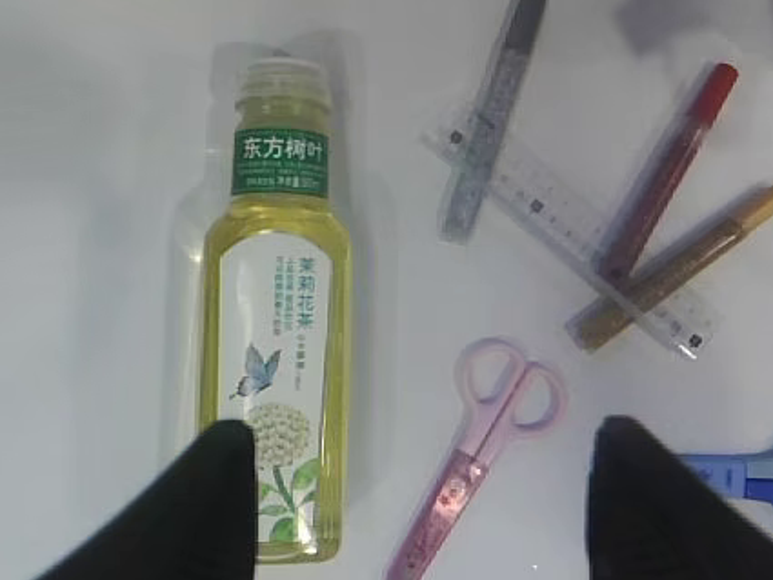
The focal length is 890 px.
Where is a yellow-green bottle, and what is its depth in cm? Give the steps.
Pixel: (275, 337)
Endpoints: (268, 561), (286, 59)
Apparent size = sqrt((286 - 268)**2 + (561 - 59)**2) = 502 px
Actual size ~ 20.1 cm
Distance = focal length * actual size / apparent size = 890 * 20.1 / 502 = 35.6 cm
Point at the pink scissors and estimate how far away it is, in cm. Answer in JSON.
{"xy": [493, 424], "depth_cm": 42.0}
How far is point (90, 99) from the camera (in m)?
0.407
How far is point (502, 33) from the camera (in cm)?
43.7
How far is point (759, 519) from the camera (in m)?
0.438
